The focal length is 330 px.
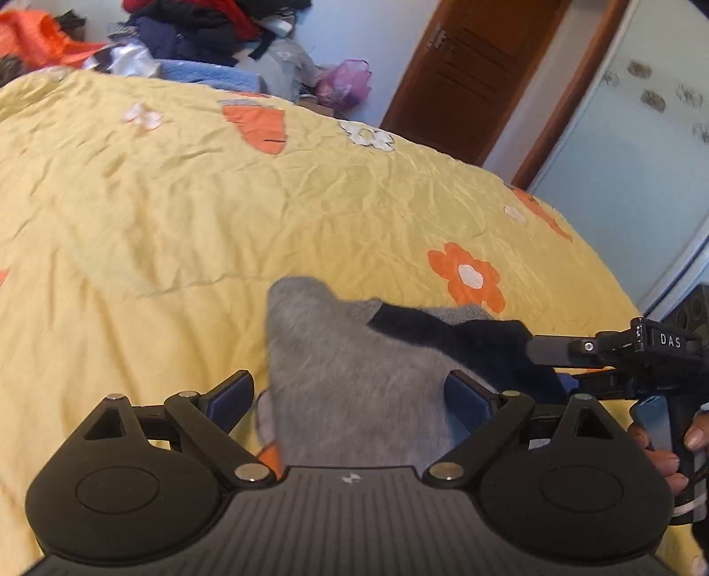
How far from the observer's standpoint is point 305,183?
1.072 feet

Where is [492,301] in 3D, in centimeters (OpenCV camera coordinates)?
(14.0, 0.7, 30.5)

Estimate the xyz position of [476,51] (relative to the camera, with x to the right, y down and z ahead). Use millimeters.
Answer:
(859, -1658, 1686)

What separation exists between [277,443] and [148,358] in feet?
0.266

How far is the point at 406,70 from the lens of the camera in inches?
71.45

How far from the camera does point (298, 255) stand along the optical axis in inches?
9.89

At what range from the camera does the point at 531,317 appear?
1.042 feet

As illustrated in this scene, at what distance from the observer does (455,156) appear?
228.6 cm

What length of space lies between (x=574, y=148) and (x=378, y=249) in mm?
1295

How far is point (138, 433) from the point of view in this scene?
67 mm

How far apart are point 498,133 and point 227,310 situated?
2654 mm

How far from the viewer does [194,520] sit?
43 millimetres

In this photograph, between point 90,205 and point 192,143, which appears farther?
point 192,143

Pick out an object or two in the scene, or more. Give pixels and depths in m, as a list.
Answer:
- yellow bed (178, 212): 0.229 m

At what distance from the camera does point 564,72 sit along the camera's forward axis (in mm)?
1574

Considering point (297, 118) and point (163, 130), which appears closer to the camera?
point (163, 130)

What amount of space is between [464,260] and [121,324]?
31.6 cm

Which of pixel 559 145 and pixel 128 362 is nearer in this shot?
pixel 128 362
